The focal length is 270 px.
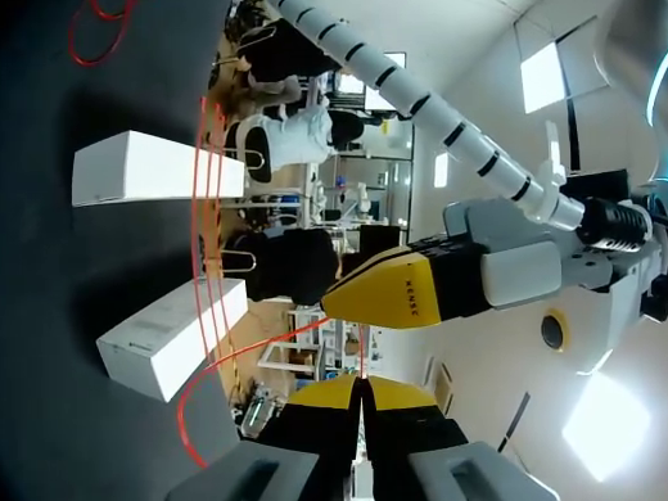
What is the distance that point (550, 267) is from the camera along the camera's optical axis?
74 mm

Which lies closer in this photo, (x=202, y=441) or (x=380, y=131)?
(x=202, y=441)

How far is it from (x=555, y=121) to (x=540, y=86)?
1.372 feet

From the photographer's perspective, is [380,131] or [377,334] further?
[380,131]

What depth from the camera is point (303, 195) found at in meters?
1.88

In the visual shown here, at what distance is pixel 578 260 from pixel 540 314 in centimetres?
231.3

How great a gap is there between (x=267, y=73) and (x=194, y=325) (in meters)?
1.59

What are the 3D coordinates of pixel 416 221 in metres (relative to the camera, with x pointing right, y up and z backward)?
(1.767, 0.631, -5.609)

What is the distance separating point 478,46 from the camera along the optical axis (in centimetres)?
235.2

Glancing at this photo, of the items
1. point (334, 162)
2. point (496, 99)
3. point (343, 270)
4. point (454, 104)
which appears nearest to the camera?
point (343, 270)

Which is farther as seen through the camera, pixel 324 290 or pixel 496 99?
pixel 496 99

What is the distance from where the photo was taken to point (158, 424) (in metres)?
0.31

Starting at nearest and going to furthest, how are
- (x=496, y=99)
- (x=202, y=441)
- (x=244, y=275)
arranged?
(x=202, y=441) < (x=244, y=275) < (x=496, y=99)

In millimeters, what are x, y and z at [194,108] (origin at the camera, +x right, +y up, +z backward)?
(-269, 266, -412)

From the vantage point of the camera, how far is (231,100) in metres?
1.93

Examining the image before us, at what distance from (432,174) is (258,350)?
4527 millimetres

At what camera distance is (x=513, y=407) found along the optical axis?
1790mm

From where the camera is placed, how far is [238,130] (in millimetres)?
1296

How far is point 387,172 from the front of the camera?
546.4 cm

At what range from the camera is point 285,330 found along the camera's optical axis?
440.0cm

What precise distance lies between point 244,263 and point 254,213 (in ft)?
4.86

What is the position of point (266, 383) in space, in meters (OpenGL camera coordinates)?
(-0.930, -1.735, -3.206)

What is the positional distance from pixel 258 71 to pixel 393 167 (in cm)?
447.7
